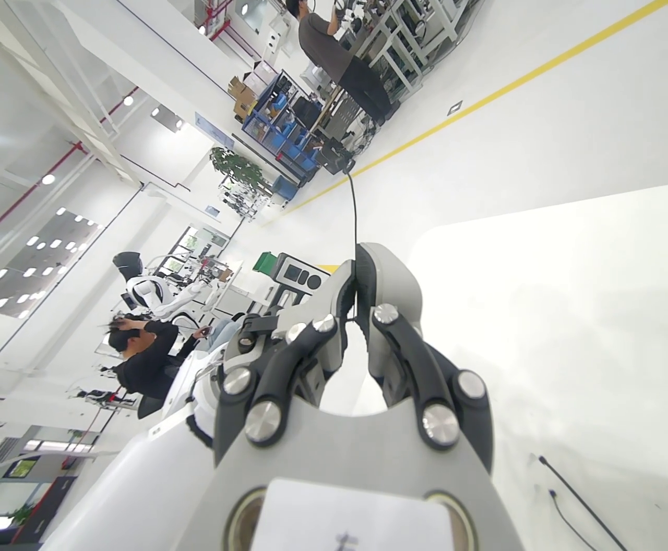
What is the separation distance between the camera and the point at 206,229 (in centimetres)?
611.8

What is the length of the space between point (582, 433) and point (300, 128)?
203.34 inches

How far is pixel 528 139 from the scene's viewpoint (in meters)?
1.39

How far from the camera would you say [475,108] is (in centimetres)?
194.5

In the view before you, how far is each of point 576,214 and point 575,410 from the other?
0.745ft

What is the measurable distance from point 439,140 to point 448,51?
1780mm

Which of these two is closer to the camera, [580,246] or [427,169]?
[580,246]

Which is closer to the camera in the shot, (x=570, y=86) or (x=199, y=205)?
(x=570, y=86)

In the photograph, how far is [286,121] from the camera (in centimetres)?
441.2

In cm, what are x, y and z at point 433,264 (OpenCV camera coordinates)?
(14.7, 1.3, 43.2)

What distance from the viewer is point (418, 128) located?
2524 mm

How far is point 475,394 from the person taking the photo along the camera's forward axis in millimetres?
66

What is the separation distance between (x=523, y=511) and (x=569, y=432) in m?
0.08

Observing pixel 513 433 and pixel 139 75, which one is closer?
pixel 513 433

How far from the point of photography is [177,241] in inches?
228.48

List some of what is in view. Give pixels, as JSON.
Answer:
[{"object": "thin black zip tie", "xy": [354, 210]}]

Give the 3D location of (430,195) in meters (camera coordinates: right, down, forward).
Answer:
(0.589, -0.478, 1.794)

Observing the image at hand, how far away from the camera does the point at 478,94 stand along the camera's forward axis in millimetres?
2000
